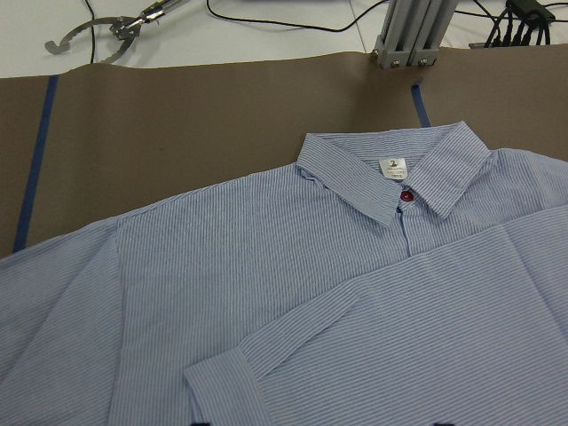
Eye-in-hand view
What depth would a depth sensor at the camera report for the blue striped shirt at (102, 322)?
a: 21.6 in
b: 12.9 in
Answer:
b
